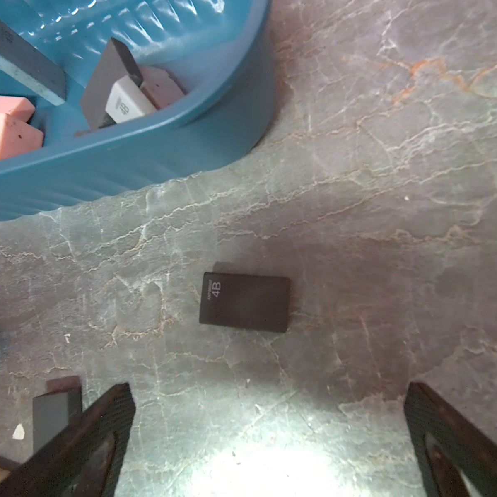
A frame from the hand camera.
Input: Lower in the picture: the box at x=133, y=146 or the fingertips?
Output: the fingertips
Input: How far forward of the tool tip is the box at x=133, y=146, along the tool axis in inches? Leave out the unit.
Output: 2.0
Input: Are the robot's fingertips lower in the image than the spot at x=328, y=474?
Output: no
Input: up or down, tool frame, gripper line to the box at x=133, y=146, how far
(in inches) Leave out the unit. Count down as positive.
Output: -2.8
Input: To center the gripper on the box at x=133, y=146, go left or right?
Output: left
